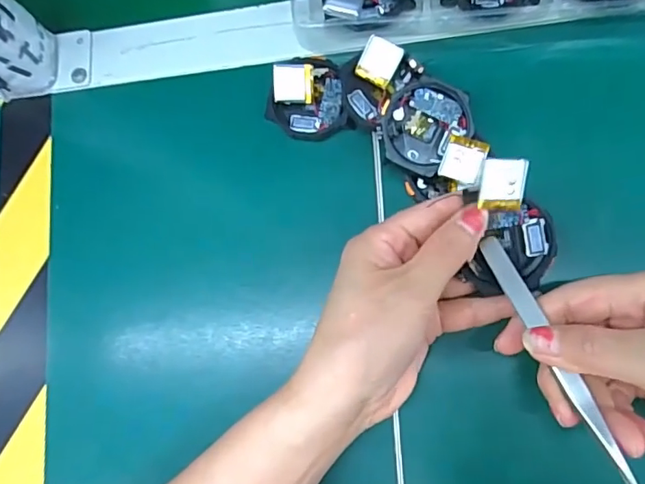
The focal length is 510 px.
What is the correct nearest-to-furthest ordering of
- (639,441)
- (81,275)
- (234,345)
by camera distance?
(639,441) → (234,345) → (81,275)

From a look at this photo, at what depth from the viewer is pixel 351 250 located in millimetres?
238

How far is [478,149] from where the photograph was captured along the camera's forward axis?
263mm

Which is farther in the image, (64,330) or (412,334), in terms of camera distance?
(64,330)

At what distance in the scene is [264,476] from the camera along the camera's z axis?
0.225 metres

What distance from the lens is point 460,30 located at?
0.977ft

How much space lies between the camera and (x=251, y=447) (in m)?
0.227

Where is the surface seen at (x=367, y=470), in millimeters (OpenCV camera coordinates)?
(24, 121, 269)

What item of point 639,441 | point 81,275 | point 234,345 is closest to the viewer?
point 639,441

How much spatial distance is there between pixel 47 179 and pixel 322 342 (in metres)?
0.230

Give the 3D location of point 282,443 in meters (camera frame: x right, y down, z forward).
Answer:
(-0.017, 0.087, 0.221)

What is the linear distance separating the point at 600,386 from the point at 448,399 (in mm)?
76

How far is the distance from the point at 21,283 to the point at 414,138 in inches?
10.20

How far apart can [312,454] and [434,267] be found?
0.098 meters

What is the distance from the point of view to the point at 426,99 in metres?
0.273

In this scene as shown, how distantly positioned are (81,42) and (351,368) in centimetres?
28.9

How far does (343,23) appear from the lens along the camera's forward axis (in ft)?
0.984

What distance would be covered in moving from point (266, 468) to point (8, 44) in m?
0.280

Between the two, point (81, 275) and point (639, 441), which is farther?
point (81, 275)

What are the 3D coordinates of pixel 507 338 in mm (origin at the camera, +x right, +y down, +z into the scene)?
(87, 45, 234)

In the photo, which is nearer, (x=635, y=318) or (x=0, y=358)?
(x=635, y=318)

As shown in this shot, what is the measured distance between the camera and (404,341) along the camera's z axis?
219mm

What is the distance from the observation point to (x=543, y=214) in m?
0.234
